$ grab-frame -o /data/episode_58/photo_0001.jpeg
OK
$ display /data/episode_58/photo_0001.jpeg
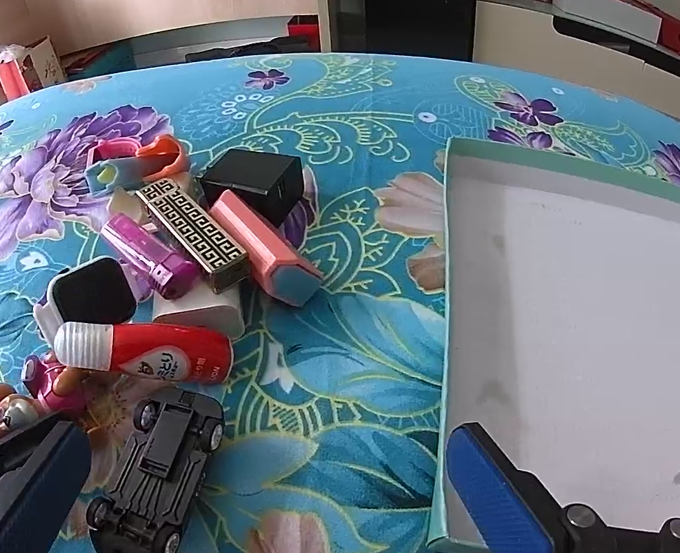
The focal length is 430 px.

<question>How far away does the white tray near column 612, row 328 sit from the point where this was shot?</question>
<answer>around 7.6 inches</answer>
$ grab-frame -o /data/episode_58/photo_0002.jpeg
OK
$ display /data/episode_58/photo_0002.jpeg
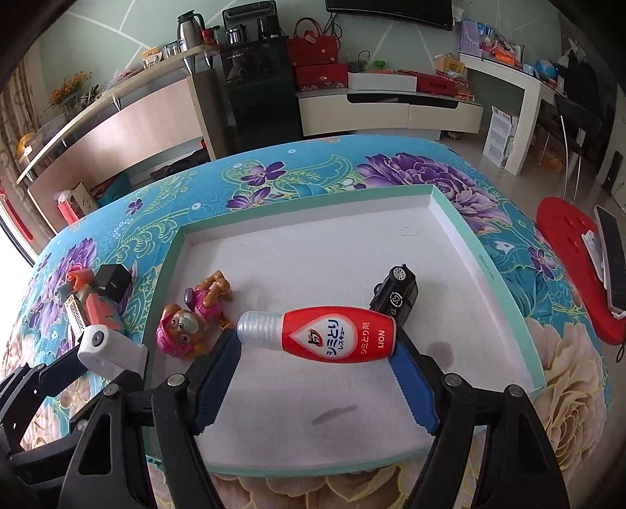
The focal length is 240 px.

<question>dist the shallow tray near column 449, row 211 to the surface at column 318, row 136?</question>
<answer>around 48.9 inches</answer>
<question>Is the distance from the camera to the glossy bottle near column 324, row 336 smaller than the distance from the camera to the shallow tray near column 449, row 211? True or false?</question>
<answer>true</answer>
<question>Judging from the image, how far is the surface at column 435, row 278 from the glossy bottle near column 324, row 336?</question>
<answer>around 5.4 inches</answer>
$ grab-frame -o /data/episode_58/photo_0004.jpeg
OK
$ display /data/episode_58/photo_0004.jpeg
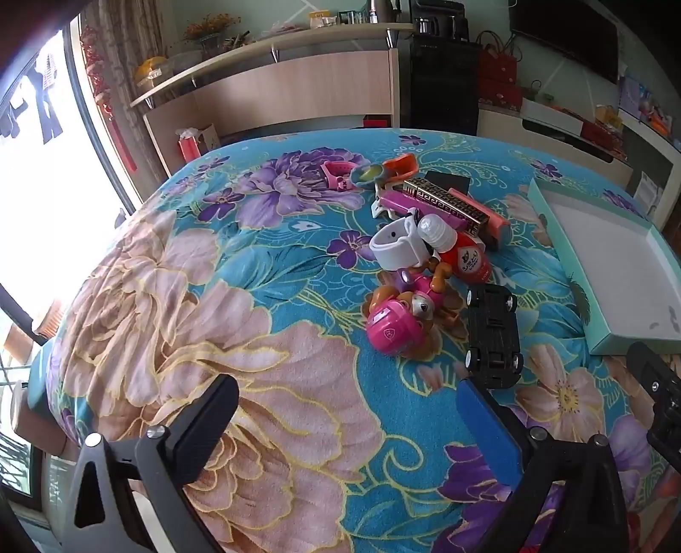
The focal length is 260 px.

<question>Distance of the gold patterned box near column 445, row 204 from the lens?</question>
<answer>around 7.6 inches</answer>
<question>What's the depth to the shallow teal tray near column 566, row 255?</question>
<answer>around 7.0 inches</answer>
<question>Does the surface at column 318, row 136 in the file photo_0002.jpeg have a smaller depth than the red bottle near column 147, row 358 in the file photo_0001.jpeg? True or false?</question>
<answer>false</answer>
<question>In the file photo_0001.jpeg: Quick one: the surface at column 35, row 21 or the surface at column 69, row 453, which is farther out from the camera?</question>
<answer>the surface at column 35, row 21</answer>
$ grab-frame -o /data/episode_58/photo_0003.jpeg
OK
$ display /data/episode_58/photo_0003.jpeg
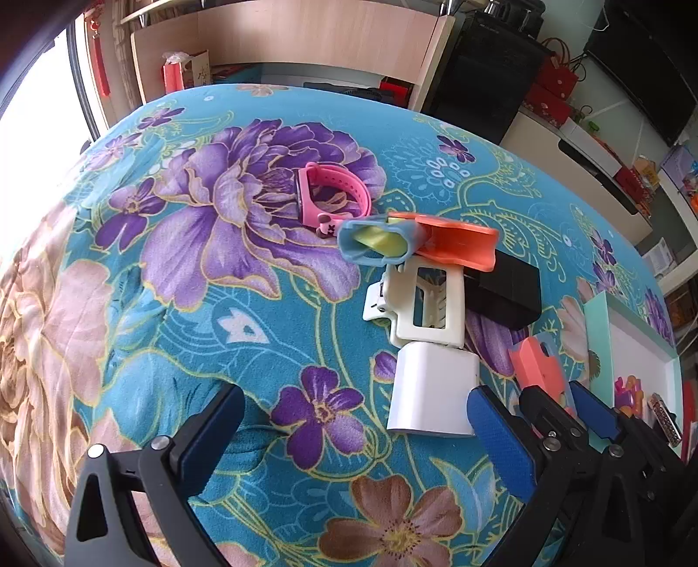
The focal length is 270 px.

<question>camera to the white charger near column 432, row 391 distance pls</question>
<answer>around 4.4 inches</answer>
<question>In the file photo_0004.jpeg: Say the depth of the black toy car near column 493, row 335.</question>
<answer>around 5.4 inches</answer>
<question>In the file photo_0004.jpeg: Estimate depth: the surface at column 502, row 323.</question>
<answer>around 5.5 inches</answer>
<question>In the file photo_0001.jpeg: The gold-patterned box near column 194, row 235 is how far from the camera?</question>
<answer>around 7.3 inches</answer>
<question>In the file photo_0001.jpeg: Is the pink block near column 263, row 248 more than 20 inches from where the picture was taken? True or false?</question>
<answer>false</answer>
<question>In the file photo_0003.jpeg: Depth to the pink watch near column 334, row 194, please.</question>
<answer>around 7.2 inches</answer>
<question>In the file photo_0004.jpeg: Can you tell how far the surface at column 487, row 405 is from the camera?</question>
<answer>around 3.1 inches</answer>
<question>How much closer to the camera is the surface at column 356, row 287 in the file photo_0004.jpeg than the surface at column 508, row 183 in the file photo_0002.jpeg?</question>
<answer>32.9 inches</answer>
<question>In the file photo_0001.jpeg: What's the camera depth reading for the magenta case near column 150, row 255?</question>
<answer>around 7.2 inches</answer>
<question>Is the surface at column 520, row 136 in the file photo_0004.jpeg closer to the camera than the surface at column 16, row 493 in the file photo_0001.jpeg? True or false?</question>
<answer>false</answer>
